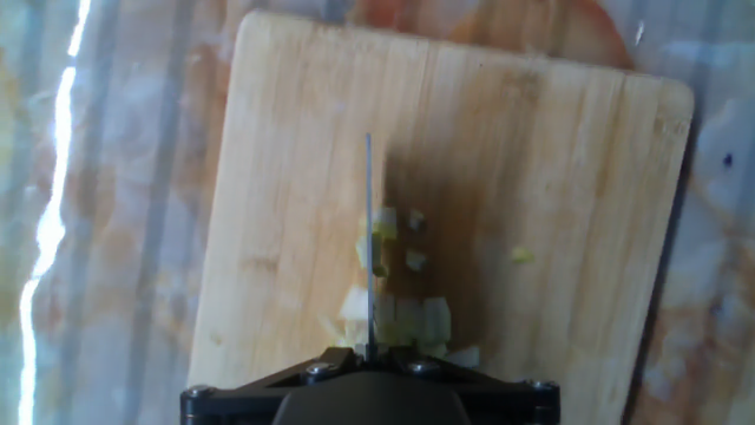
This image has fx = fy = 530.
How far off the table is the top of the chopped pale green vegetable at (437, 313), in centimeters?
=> Measured up from the table, the highest point of the chopped pale green vegetable at (437, 313) is at 2.5 centimetres.
